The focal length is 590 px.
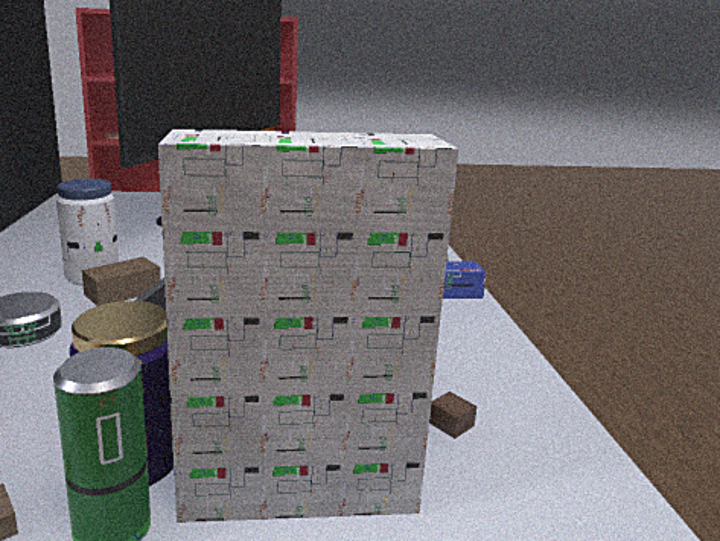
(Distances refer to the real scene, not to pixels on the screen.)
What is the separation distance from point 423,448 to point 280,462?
0.339 ft

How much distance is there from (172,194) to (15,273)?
0.625m

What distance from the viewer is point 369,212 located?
0.367 m

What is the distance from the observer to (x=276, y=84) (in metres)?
1.298

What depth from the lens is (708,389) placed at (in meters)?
1.932

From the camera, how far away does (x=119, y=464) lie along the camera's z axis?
0.374 m

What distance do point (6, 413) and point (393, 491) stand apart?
36.0cm

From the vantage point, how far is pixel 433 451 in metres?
0.531

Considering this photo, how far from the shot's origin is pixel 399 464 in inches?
17.37

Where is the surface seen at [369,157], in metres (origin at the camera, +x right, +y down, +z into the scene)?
(0.005, -0.068, 0.354)

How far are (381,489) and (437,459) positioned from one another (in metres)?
0.090

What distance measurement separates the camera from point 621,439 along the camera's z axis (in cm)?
165.6

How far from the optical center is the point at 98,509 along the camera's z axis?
1.244 feet

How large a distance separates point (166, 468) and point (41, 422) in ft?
0.487

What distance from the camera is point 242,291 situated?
37.3 cm

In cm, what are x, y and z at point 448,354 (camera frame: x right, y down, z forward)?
(10.0, 9.5, 69.4)

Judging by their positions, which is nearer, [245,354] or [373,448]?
[245,354]

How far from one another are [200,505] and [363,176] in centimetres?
26.4

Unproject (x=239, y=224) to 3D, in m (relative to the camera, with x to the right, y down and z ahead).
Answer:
(-0.074, -0.028, 0.357)
